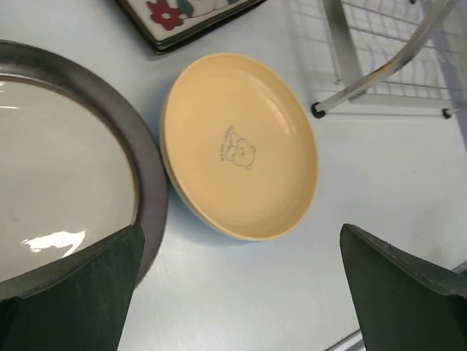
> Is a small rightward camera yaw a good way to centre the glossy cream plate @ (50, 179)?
no
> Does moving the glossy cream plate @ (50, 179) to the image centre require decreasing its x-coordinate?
no
